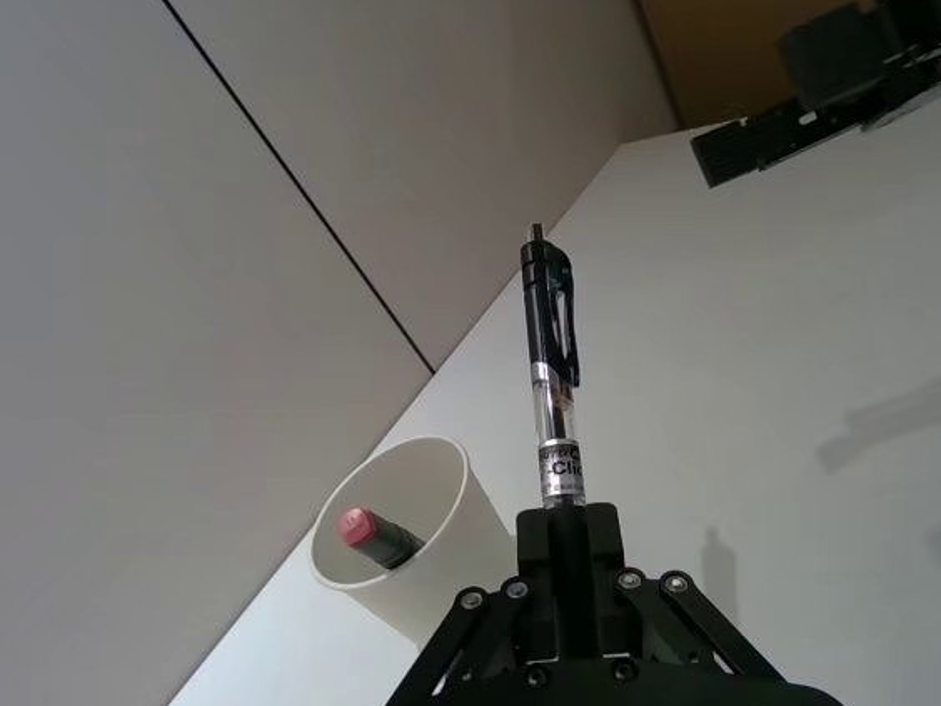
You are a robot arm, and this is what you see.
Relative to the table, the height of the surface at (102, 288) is 22.2 centimeters.
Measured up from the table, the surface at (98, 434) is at 15.3 centimeters.
